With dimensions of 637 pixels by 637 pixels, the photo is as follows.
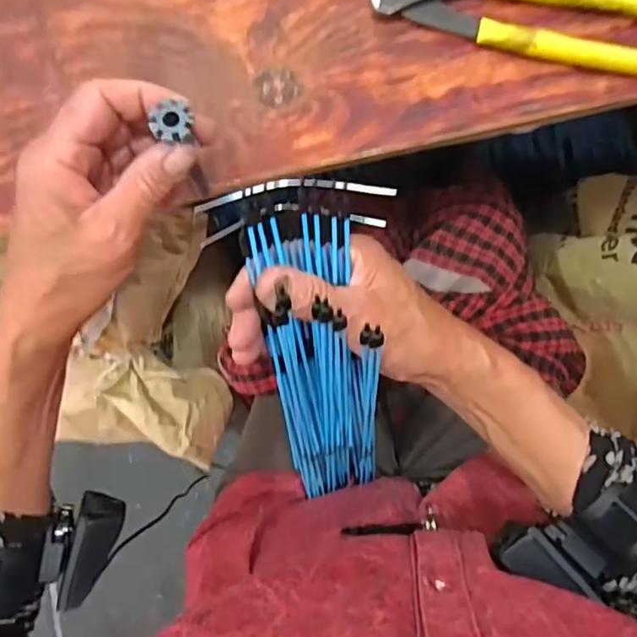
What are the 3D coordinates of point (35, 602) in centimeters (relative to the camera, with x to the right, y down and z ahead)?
(-16.8, 16.9, 33.9)

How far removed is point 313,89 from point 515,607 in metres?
0.324

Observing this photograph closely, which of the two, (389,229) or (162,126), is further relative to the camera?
(389,229)

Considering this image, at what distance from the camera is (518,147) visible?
925mm

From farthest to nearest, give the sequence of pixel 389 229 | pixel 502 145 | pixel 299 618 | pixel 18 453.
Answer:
1. pixel 502 145
2. pixel 389 229
3. pixel 18 453
4. pixel 299 618

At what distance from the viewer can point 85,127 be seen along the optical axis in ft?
0.889

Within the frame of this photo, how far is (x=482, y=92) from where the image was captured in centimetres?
37.3

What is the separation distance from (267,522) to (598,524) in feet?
0.877

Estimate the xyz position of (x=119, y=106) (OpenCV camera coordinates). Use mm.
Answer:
(-97, -103, 280)

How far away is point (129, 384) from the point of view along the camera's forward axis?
2.768 ft

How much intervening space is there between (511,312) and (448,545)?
0.274 meters

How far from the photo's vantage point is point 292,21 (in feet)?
1.294

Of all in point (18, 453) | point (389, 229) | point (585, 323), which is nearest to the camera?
point (18, 453)

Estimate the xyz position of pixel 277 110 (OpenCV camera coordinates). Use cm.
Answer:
(-2.8, -13.9, 38.8)

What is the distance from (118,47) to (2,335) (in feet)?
0.783

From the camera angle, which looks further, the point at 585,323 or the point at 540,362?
the point at 585,323

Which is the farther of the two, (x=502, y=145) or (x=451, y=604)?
(x=502, y=145)

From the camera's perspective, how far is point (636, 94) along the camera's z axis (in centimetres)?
36.6

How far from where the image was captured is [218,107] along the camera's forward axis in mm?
391

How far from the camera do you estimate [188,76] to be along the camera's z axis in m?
0.394

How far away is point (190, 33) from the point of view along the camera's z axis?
401 mm

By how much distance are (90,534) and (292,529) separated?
0.550 ft

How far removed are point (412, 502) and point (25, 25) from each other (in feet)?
1.498
